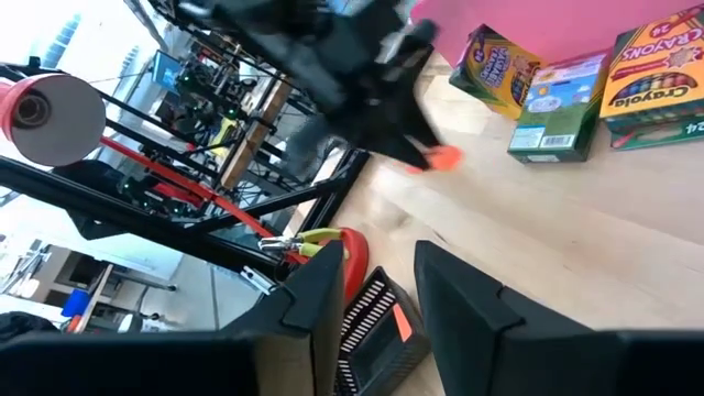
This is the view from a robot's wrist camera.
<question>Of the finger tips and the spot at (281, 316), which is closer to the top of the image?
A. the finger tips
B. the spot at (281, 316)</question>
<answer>A</answer>
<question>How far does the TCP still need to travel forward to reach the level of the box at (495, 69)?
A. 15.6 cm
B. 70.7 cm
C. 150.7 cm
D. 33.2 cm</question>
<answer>D</answer>
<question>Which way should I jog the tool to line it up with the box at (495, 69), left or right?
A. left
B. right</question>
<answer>B</answer>
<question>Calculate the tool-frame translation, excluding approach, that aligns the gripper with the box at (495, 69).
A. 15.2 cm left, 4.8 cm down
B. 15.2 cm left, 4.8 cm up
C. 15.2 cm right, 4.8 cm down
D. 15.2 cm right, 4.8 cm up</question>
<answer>D</answer>
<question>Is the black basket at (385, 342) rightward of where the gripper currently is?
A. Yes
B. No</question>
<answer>A</answer>
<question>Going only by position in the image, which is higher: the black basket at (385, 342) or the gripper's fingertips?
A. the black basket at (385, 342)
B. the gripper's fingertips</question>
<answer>B</answer>
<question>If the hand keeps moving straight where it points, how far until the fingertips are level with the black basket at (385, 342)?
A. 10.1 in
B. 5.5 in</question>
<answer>A</answer>
